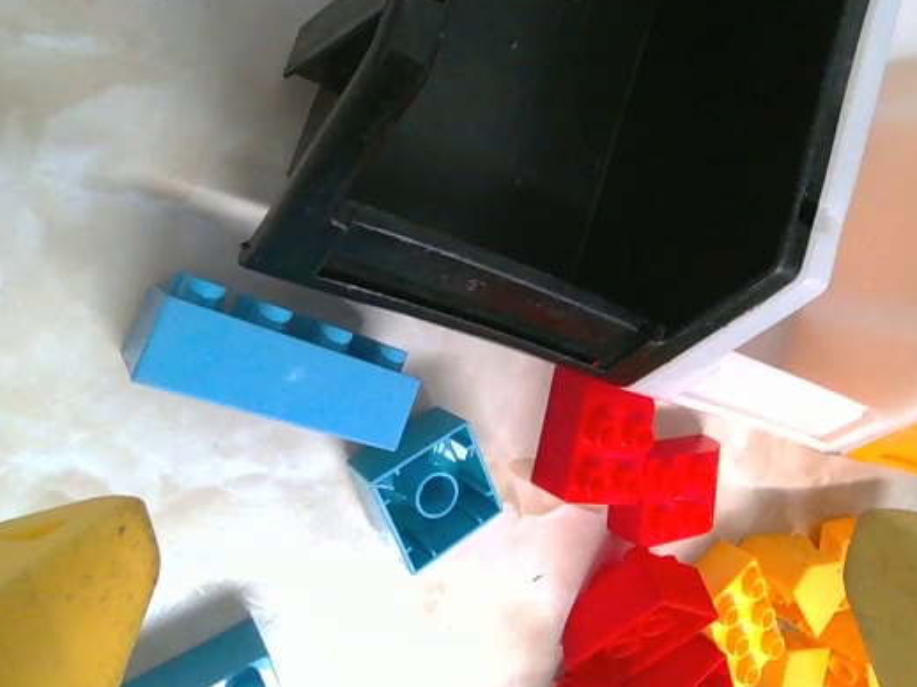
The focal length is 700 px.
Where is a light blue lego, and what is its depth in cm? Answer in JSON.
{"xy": [254, 356], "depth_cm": 15.4}
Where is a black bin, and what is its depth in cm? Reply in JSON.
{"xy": [585, 55], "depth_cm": 23.0}
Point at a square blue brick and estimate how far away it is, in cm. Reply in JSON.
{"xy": [234, 663], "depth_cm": 17.2}
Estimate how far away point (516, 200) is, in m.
0.220
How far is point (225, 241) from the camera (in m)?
0.178
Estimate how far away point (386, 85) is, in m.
0.123
